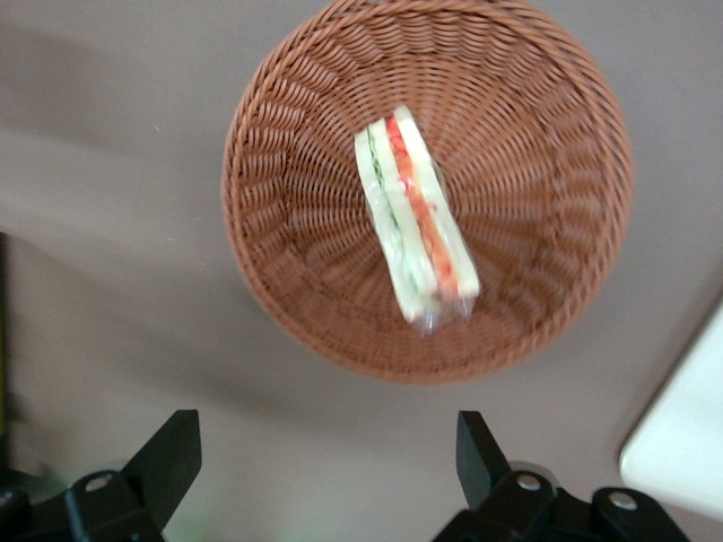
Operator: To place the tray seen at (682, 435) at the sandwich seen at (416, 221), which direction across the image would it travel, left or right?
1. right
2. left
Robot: 2. left
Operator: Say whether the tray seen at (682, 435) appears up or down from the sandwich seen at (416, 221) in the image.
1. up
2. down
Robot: 2. down
